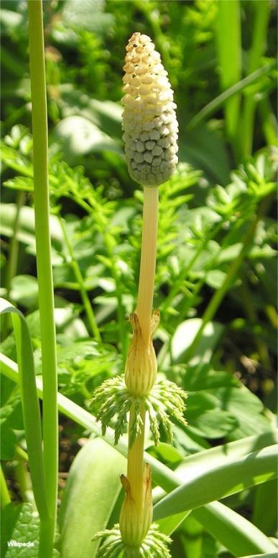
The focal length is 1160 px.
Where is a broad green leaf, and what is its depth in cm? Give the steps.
Position in the image: (89, 498)
Endpoints: (72, 557), (105, 442)
Apparent size = sqrt((105 - 72)**2 + (557 - 442)**2) = 120 px
Actual size ~ 2.6 cm
Distance from the camera = focal length * actual size / apparent size = 1160 * 2.6 / 120 = 25.1 cm
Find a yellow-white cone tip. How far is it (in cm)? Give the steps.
Position in the image: (148, 115)
Endpoints: (139, 33), (155, 185)
Apparent size = sqrt((155 - 139)**2 + (185 - 33)**2) = 153 px
Actual size ~ 2.5 cm
Distance from the camera = focal length * actual size / apparent size = 1160 * 2.5 / 153 = 19.0 cm
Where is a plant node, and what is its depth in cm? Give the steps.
Position in the image: (152, 404)
Endpoints: (92, 404), (184, 409)
Apparent size = sqrt((184 - 92)**2 + (409 - 404)**2) = 92 px
Actual size ~ 1.6 cm
Distance from the camera = focal length * actual size / apparent size = 1160 * 1.6 / 92 = 20.2 cm
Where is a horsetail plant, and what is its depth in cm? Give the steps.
Position in the image: (142, 359)
Endpoints: (135, 553), (149, 40)
Apparent size = sqrt((149 - 135)**2 + (553 - 40)**2) = 513 px
Actual size ~ 8.9 cm
Distance from the camera = focal length * actual size / apparent size = 1160 * 8.9 / 513 = 20.1 cm
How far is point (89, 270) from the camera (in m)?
0.315
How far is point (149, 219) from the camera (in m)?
0.195
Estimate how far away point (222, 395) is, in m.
0.285
